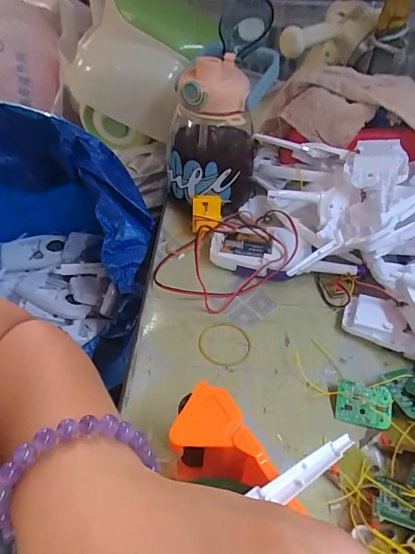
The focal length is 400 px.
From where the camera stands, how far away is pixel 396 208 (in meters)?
0.377

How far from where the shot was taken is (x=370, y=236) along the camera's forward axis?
367 mm

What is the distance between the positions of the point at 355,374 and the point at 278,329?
8.0cm

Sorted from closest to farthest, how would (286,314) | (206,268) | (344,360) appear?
(344,360)
(286,314)
(206,268)

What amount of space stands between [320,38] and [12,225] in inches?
22.11

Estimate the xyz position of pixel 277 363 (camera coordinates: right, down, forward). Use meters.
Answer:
(0.063, 0.078, 0.358)

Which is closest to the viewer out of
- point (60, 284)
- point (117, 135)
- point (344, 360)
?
point (344, 360)

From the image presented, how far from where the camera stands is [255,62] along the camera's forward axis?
1.684 feet

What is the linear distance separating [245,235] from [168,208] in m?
0.130

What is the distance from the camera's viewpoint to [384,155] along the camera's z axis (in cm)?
43.2

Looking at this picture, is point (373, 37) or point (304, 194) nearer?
point (304, 194)

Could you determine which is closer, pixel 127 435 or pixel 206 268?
pixel 127 435

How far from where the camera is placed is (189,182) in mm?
489

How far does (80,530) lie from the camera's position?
12.6 cm

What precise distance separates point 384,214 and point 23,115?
0.412 meters

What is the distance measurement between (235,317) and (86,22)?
123.8 cm

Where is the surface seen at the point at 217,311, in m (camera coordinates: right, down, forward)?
(0.010, 0.035, 0.402)

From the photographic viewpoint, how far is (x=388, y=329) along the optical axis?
1.176 ft

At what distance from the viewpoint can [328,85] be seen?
47.9 centimetres

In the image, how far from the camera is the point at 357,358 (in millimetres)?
368

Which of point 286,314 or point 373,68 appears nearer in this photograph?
point 286,314

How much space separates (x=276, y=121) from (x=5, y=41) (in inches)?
51.56

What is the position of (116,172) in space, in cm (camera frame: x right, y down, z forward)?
(-12.0, -13.8, 52.3)
